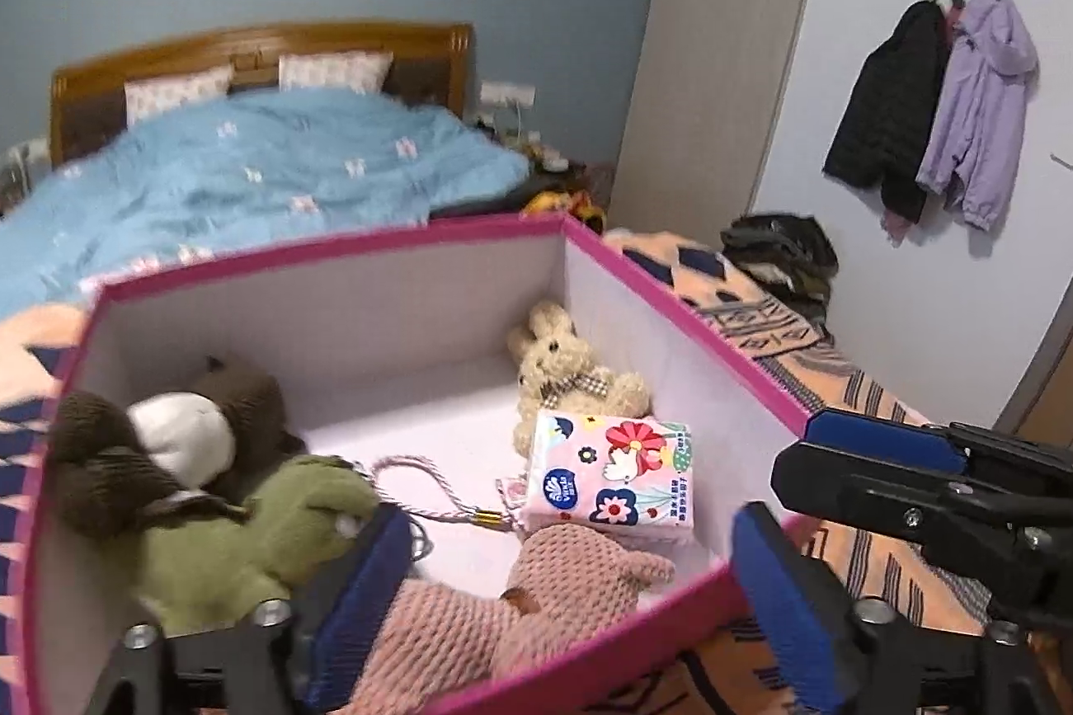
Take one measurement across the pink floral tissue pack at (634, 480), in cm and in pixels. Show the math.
Physical size ≈ 7.1 cm
Edges: (529, 471), (691, 486)
Size in the image = √((691 - 529)² + (486 - 471)²) = 163 px
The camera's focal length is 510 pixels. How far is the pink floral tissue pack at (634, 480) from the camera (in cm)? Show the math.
Depth = focal length · physical size / size in the image = 510 · 7.1 / 163 = 22.2 cm
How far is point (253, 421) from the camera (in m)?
0.215
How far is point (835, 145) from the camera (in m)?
1.327
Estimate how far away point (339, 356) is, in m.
0.287
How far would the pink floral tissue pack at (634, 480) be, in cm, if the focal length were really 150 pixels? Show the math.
Depth = focal length · physical size / size in the image = 150 · 7.1 / 163 = 6.5 cm
